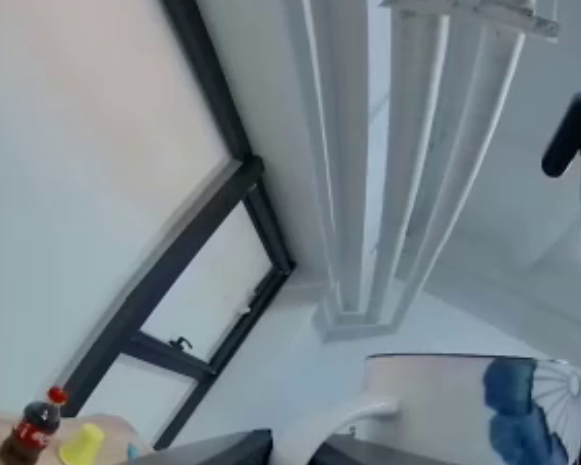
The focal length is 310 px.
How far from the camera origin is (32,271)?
725 mm

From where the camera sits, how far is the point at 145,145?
93.8 cm

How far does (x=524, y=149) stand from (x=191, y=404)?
9.309ft

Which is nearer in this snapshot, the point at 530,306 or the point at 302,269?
the point at 302,269

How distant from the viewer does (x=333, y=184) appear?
1.418m

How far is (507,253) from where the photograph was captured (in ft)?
9.320

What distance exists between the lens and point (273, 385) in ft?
5.352

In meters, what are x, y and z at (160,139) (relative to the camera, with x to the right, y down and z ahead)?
(-0.422, -0.314, 0.980)

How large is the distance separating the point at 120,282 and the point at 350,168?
102.6 cm

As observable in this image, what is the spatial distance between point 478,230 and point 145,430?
10.595ft

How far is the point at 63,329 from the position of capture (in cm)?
85.7

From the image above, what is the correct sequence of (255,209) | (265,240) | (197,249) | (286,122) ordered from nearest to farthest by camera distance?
(286,122)
(197,249)
(255,209)
(265,240)

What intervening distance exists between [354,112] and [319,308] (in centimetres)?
119.7

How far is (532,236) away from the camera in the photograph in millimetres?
2514

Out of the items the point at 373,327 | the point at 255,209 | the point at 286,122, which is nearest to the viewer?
the point at 286,122

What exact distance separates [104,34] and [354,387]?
2.478 metres

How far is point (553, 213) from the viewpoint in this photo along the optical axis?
7.308ft

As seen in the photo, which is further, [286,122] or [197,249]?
[197,249]

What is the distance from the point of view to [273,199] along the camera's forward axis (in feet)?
5.050

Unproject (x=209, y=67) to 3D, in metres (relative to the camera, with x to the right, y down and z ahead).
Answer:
(-0.255, -0.545, 0.965)

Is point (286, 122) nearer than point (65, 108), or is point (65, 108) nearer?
point (65, 108)

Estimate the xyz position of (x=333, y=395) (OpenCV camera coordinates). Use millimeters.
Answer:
(338, 1220, 2144)

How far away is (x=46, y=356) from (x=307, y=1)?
1340 mm
